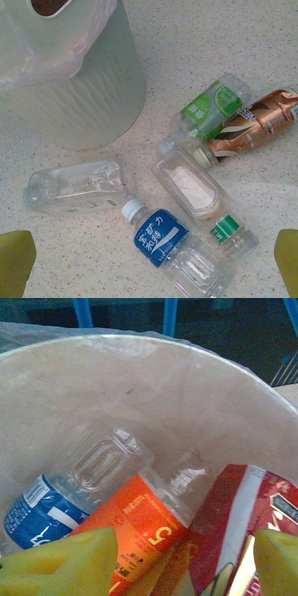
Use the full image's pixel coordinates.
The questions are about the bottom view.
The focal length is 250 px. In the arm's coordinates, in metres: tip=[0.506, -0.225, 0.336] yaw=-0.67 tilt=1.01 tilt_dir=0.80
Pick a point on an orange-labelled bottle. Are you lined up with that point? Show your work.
Orange-labelled bottle: pixel (137, 520)
Going straight down, the gripper lands at: (164, 563)
Gap right in the picture ≈ -0.020 m
Gap up in the picture ≈ 0.024 m
Picture right, in the arm's axes = (cos(yaw), sin(yaw)) = (cos(-0.67), sin(-0.67)) = (0.784, -0.621)
Picture up, in the arm's axes = (-sin(yaw), cos(yaw)) = (0.621, 0.784)
Move = gap right × picture right + gap up × picture up = -0.020 × (0.784, -0.621) + 0.024 × (0.621, 0.784) = (-0.001, 0.031) m
New position = tip + move = (0.506, -0.225) + (-0.001, 0.031) = (0.505, -0.194) m
Distance to move = √((-0.001)² + 0.031²) = 0.031 m
Lined up (within 0.02 m)? 0.031 ≥ 0.02, so no
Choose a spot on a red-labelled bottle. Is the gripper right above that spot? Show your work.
Red-labelled bottle: pixel (258, 507)
Going straight down, the gripper lands at: (164, 563)
Gap right in the picture ≈ 0.047 m
Gap up in the picture ≈ 0.026 m
Picture right, in the arm's axes = (cos(yaw), sin(yaw)) = (cos(-0.67), sin(-0.67)) = (0.784, -0.621)
Picture up, in the arm's axes = (-sin(yaw), cos(yaw)) = (0.621, 0.784)
Move = gap right × picture right + gap up × picture up = 0.047 × (0.784, -0.621) + 0.026 × (0.621, 0.784) = (0.053, -0.009) m
New position = tip + move = (0.506, -0.225) + (0.053, -0.009) = (0.559, -0.234) m
Distance to move = √(0.053² + (-0.009)²) = 0.054 m
Lined up (within 0.02 m)? 0.054 ≥ 0.02, so no
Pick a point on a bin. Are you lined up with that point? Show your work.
Bin: pixel (169, 387)
Going straight down, the gripper lands at: (164, 563)
Gap right in the picture ≈ -0.005 m, after correcting for the viewing angle (in raw pixels, the point is right of the landing spot)
Gap up in the picture ≈ 0.127 m
Picture right, in the arm's axes = (cos(yaw), sin(yaw)) = (cos(-0.67), sin(-0.67)) = (0.784, -0.621)
Picture up, in the arm's axes = (-sin(yaw), cos(yaw)) = (0.621, 0.784)
Move = gap right × picture right + gap up × picture up = -0.005 × (0.784, -0.621) + 0.127 × (0.621, 0.784) = (0.075, 0.103) m
New position = tip + move = (0.506, -0.225) + (0.075, 0.103) = (0.581, -0.122) m
Distance to move = √(0.075² + 0.103²) = 0.127 m
Lined up (within 0.02 m)? 0.127 ≥ 0.02, so no
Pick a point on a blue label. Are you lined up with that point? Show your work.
Blue label: pixel (49, 507)
Going straight down, the gripper lands at: (164, 563)
Gap right in the picture ≈ -0.086 m
Gap up in the picture ≈ 0.036 m
Picture right, in the arm's axes = (cos(yaw), sin(yaw)) = (cos(-0.67), sin(-0.67)) = (0.784, -0.621)
Picture up, in the arm's axes = (-sin(yaw), cos(yaw)) = (0.621, 0.784)
Move = gap right × picture right + gap up × picture up = -0.086 × (0.784, -0.621) + 0.036 × (0.621, 0.784) = (-0.045, 0.082) m
New position = tip + move = (0.506, -0.225) + (-0.045, 0.082) = (0.461, -0.143) m
Distance to move = √((-0.045)² + 0.082²) = 0.094 m
Lined up (within 0.02 m)? 0.094 ≥ 0.02, so no
